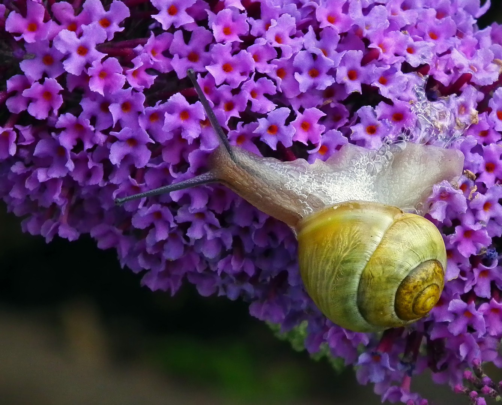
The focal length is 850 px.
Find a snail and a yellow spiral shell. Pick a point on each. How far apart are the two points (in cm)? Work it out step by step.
Snail: pixel (349, 222), depth ≈ 11.4 cm
Yellow spiral shell: pixel (371, 265), depth ≈ 11.1 cm
Gap in the image plane ≈ 0.6 cm
Depth gap = 11.4 - 11.1 = 0.3 cm
Total distance = √(gap in the image plane² + depth gap²) = √(0.6² + 0.3²) = 0.7 cm
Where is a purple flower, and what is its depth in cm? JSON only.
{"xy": [80, 47], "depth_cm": 11.3}
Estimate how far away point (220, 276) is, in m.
0.131
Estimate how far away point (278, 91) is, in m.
0.119
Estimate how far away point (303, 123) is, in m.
0.118
